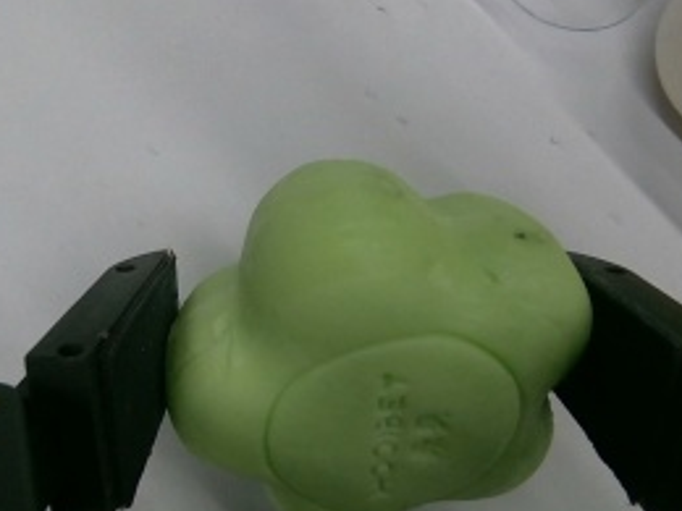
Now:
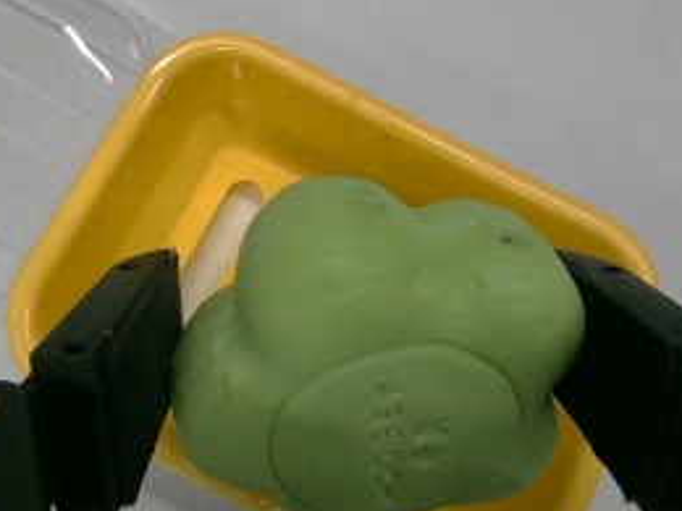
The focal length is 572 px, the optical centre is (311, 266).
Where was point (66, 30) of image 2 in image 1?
out of view
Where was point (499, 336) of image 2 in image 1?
moved
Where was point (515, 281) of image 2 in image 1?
moved
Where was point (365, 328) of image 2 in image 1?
moved
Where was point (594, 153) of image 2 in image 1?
out of view
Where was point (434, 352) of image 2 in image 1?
moved
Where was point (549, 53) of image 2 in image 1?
out of view
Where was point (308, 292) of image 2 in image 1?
moved
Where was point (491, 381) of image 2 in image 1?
moved
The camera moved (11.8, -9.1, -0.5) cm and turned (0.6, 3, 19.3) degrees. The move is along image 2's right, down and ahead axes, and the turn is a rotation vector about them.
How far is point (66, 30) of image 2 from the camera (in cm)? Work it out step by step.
Match in image 1: out of view, so can't triangulate
Depth by eye ~ 16.8 cm
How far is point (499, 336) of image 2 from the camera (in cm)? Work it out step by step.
Match in image 1: it moved, so can't triangulate
Depth by eye ~ 7.3 cm
